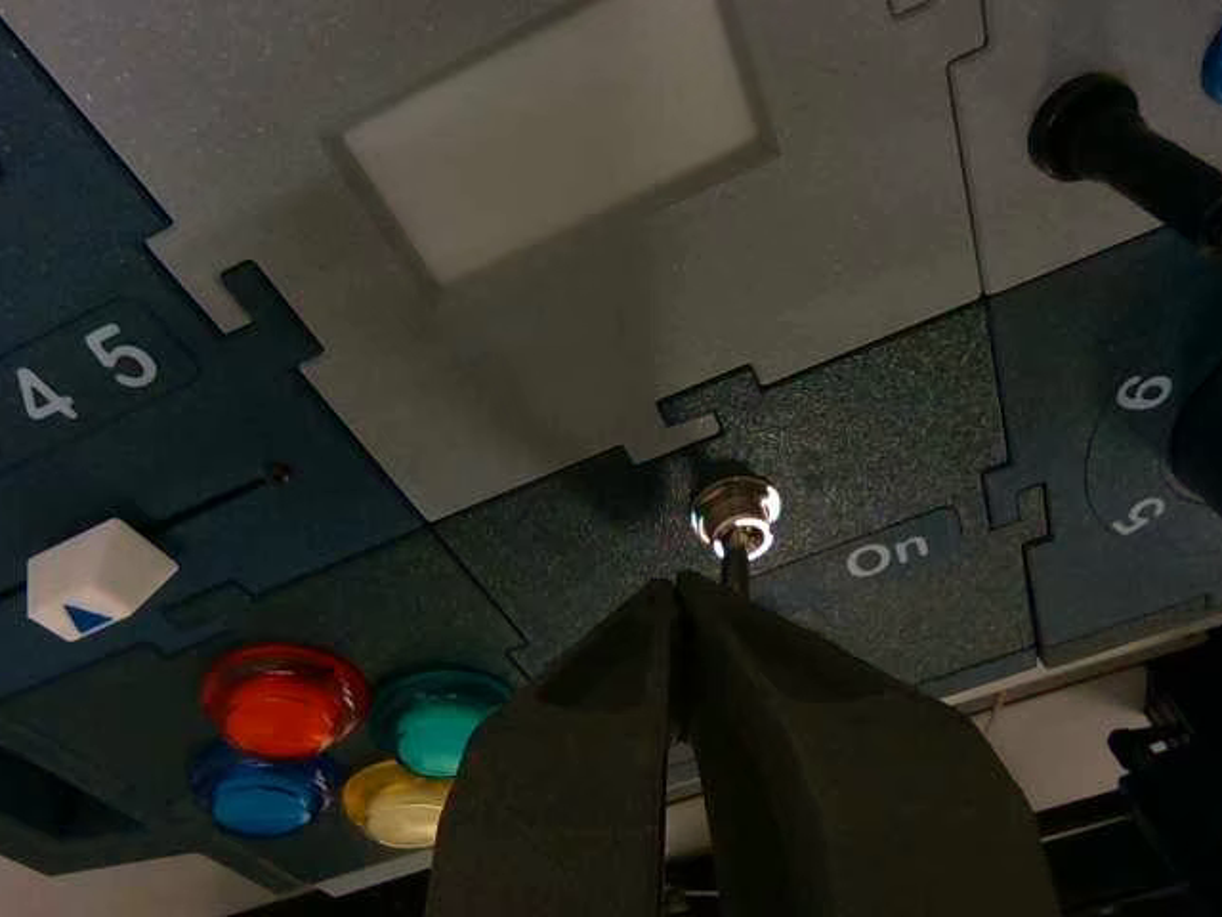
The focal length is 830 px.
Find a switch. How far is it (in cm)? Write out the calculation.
Location: (98, 574)
Endpoints: (75, 536), (117, 621)
Size in pixels = √((117 - 75)² + (621 - 536)²) = 95 px
Real size ≈ 1.6 cm
Depth = focal length × real size / size in pixels = 830 × 1.6 / 95 = 14.0 cm
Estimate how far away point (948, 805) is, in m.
0.071
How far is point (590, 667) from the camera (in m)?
0.099
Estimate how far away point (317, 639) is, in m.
0.161
